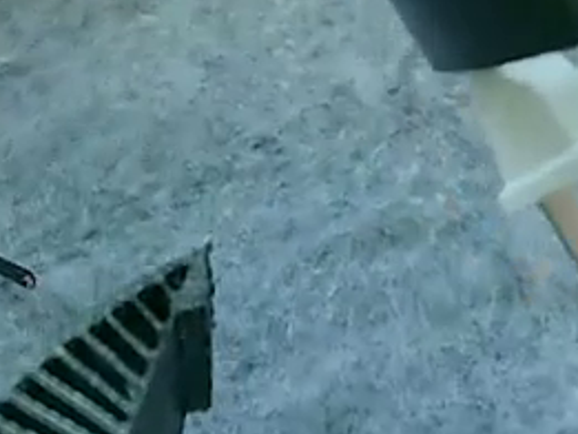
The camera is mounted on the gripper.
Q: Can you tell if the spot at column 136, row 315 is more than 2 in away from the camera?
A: yes
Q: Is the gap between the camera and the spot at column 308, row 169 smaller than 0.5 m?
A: yes
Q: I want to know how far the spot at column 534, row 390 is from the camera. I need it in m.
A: 0.216 m or so.
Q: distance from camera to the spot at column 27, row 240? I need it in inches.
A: The camera is 10.1 in from the spot at column 27, row 240.
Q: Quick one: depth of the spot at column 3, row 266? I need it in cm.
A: Around 25.3 cm.
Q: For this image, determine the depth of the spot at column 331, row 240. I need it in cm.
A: Roughly 24.0 cm.
